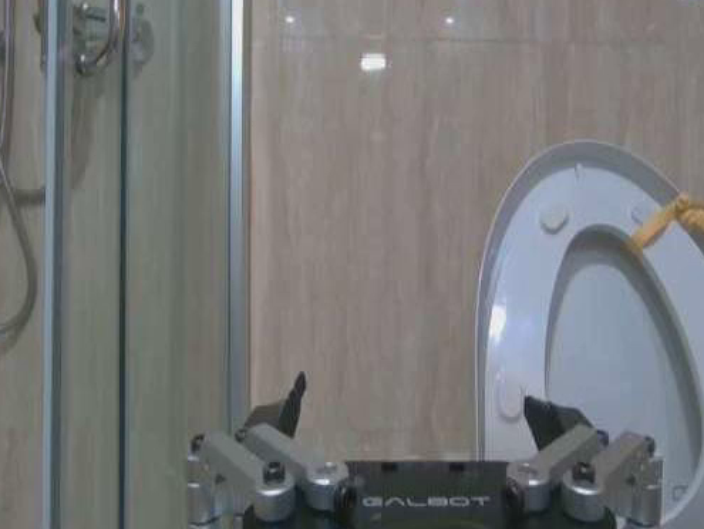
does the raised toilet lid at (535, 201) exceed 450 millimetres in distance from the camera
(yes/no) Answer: Yes
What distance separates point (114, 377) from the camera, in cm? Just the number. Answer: 53.0
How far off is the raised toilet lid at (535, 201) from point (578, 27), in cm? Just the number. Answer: 43.5
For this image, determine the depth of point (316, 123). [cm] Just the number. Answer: 95.0
